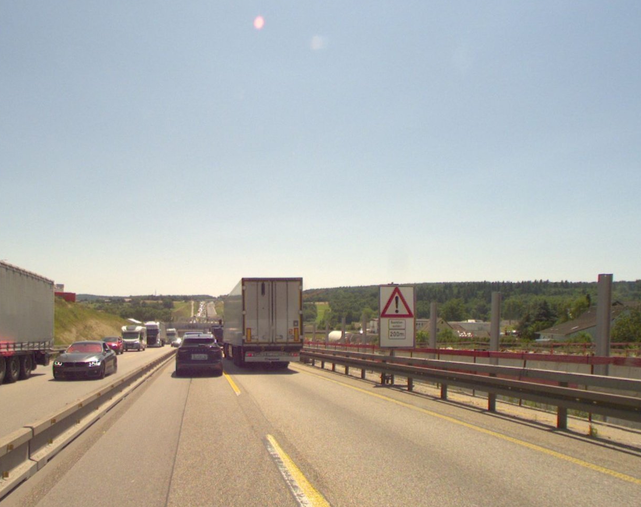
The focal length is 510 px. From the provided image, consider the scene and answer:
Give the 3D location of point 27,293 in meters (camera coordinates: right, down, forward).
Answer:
(-10.41, 1.28, 16.36)

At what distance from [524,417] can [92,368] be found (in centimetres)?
1350

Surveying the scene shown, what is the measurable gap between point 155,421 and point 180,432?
1093mm

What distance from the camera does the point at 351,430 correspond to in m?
8.05

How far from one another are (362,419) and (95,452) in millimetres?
4921

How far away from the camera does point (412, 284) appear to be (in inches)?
665

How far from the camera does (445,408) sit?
10.9 meters

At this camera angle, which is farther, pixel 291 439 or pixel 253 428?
pixel 253 428

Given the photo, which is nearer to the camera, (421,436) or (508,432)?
(421,436)

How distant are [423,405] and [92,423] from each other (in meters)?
6.88

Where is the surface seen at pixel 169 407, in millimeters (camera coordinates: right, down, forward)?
(-3120, 3157, 9971)

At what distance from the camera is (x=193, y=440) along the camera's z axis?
6757mm

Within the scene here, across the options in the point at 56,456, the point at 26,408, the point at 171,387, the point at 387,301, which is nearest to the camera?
the point at 56,456

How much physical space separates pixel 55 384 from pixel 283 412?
932cm

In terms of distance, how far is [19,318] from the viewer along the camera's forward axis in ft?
50.5

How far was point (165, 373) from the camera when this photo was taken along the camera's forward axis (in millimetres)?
19391

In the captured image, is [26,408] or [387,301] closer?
[26,408]

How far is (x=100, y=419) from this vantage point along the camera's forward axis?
819cm

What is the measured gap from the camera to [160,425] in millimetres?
7822

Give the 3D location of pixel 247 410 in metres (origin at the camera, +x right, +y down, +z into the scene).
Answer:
(-1.46, 3.11, 9.93)

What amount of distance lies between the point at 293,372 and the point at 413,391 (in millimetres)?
7485

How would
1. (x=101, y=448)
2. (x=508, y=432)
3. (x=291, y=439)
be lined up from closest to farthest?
1. (x=101, y=448)
2. (x=291, y=439)
3. (x=508, y=432)

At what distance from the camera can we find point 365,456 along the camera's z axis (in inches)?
249
